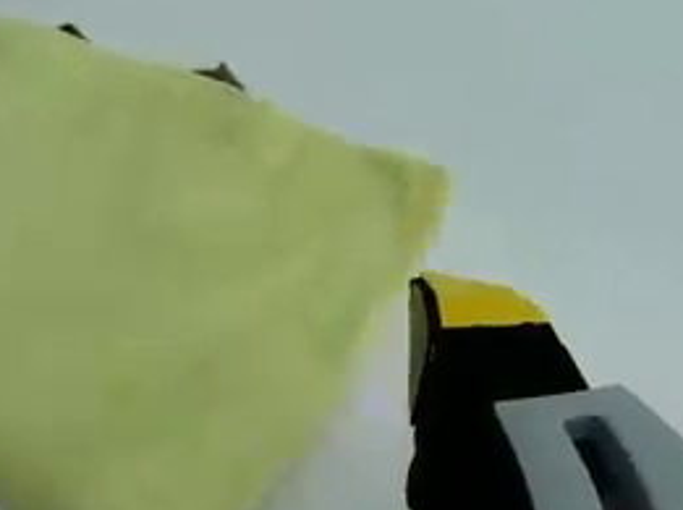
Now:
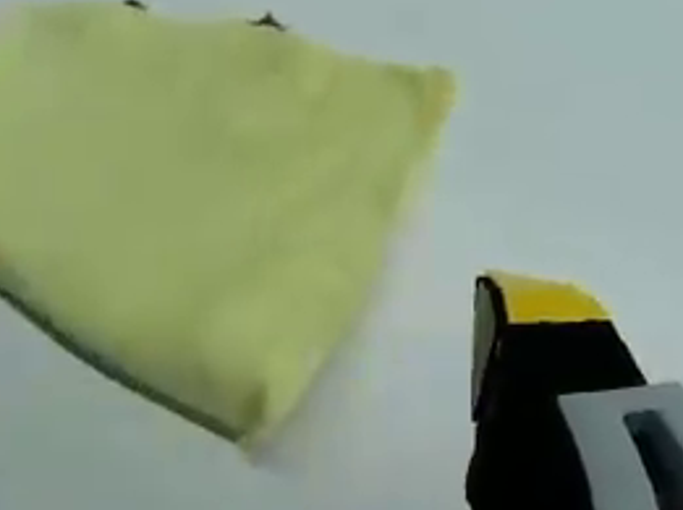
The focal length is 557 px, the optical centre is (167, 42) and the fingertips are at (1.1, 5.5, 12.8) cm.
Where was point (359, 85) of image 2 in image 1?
[330, 169]
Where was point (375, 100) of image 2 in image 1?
[348, 193]
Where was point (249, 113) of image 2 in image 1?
[195, 192]
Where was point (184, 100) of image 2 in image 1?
[111, 170]
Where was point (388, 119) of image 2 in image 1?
[362, 220]
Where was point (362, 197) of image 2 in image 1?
[319, 320]
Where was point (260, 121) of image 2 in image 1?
[206, 203]
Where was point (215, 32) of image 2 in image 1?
[160, 81]
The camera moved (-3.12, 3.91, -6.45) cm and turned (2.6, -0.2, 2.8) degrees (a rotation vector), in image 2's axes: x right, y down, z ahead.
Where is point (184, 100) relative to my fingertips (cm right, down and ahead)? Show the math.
In image 1: (111, 170)
Lens distortion: small
Without the rotation = (111, 170) rotated by (-2.6, 0.2, -2.8) degrees = (119, 199)
Parallax in y = 199 - 100 = 99 px
Pixels from centre = 199 - 42 = 157 px
Depth = (focal length * move down - pixels from centre * move ahead) / parallax = (557 * 3.91 - 157 * (-6.45)) / 99 = (2177.87 - (-1012.65)) / 99 = 3190.52 / 99 = 32.2 cm
Right of the camera = (x - centre x) * depth / focal length = (184 - 167) * 32.2 / 557 = 1.0 cm
Down from the camera = (y - centre y) * depth / focal length = (100 - 42) * 32.2 / 557 = 3.4 cm
Offset = (right, down, depth) - fingertips = (1.0, 3.4, 32.2) - (1.1, 5.5, 12.8) = (-0.1, -2.1, 19.4) cm
Would closing now pinch that exact spot? no
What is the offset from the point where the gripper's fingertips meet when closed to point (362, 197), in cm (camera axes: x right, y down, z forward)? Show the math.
In image 1: (319, 320)
Lens distortion: too large to triangulate
Depth ≈ 23.9 cm
Right of the camera ≈ 9.0 cm
Down from the camera ≈ 7.2 cm
Offset = (right, down, depth) - fingertips = (9.0, 7.2, 23.9) - (1.1, 5.5, 12.8) = (7.9, 1.7, 11.1) cm
Would closing now pinch that exact spot? no
